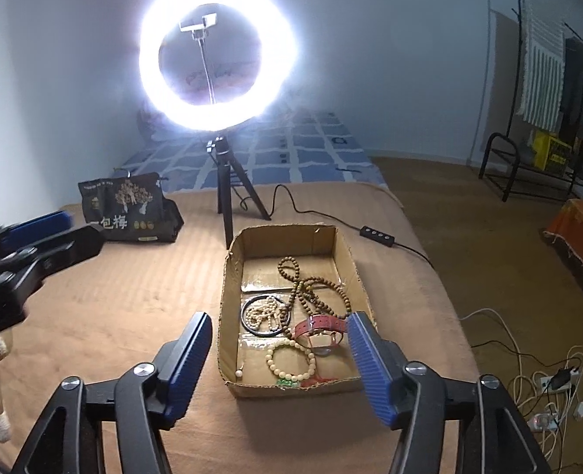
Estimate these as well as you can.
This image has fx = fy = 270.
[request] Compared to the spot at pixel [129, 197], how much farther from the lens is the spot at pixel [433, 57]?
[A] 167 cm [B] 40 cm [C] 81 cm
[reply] [C] 81 cm
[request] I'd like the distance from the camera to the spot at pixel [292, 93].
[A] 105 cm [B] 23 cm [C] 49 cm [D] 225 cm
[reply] [A] 105 cm
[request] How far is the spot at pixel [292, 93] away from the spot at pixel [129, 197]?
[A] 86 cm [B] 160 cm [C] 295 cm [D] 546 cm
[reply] [A] 86 cm
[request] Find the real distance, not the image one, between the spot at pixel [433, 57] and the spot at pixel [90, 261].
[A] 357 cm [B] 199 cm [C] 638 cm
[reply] [B] 199 cm
